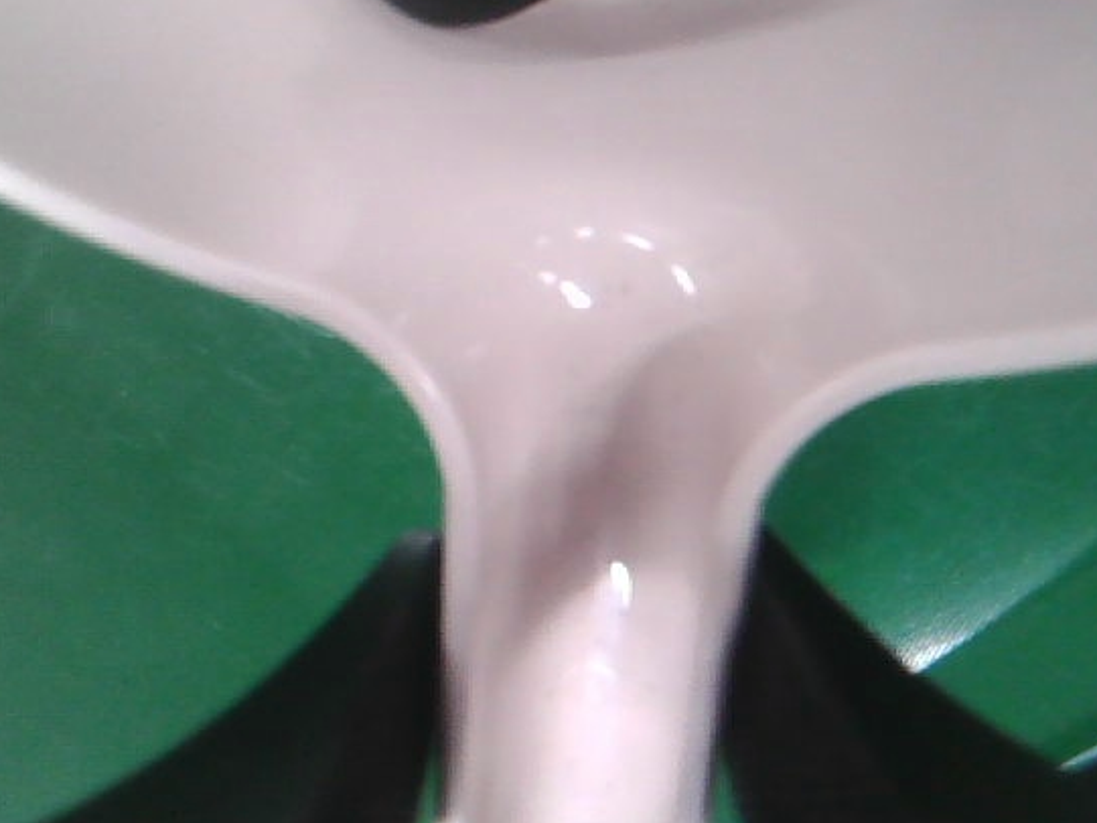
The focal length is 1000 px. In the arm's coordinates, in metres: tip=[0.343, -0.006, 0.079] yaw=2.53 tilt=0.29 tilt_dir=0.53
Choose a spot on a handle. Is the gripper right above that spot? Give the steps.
Handle: pixel (587, 653)
Spot straight below the gripper: (579, 593)
Error right in the image ~ 0.003 m
Error up in the image ~ 0.007 m (measured parallel to the ground, though from here the point appears below the landing spot)
Image right, in the arm's axes = (cos(yaw), sin(yaw)) = (cos(2.53), sin(2.53)) = (-0.819, 0.574)
Image up, in the arm's axes = (-sin(yaw), cos(yaw)) = (-0.574, -0.819)
Move = error right * image right + error up * image up = 0.003 * (-0.819, 0.574) + 0.007 * (-0.574, -0.819) = (-0.006, -0.004) m
New position = tip + move = (0.343, -0.006) + (-0.006, -0.004) = (0.337, -0.010) m
Length of the move = sqrt((-0.006)**2 + (-0.004)**2) = 0.007 m
Lined up (within 0.02 m)? 0.007 < 0.02, so yes
